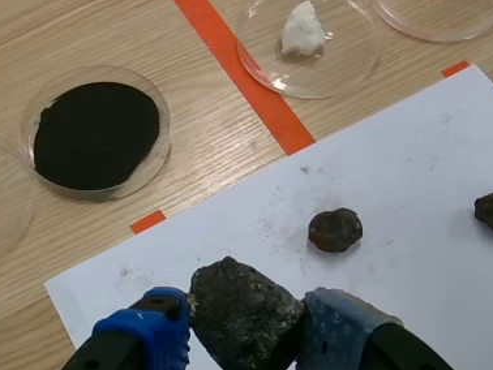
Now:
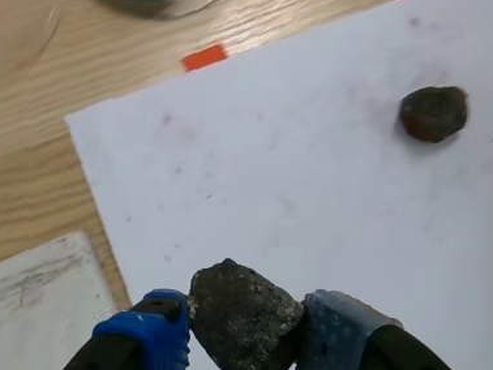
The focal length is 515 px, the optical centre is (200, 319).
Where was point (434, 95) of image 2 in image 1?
[330, 217]
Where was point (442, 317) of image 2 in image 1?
out of view
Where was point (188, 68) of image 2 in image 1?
[137, 231]
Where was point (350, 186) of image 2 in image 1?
hidden
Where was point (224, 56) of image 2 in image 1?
[164, 218]
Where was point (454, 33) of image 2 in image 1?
[337, 172]
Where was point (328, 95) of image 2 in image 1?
[249, 232]
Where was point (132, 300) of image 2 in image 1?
out of view
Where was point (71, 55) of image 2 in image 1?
[44, 237]
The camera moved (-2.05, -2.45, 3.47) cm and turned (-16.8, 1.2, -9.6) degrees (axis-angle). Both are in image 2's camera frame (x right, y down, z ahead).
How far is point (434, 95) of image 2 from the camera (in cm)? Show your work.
Same point in image 1: (330, 217)
Lens distortion: small
With the camera's turn undone = (330, 217) rotated by (16.8, -1.2, 9.6) degrees = (361, 73)
Disparity in x = 361 - 434 = -73 px
Pixels from centre = 361 - 200 = 161 px
Depth = (focal length · move right - pixels from centre · move ahead) / disparity = (515 · (-2.05) - 161 · 3.47) / (-73) = (-1055.75 - 558.67) / (-73) = -1614.42 / (-73) = 22.1 cm
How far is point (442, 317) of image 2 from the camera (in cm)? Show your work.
Same point in image 1: out of view, so can't triangulate
Estimated depth ≈ 22.6 cm
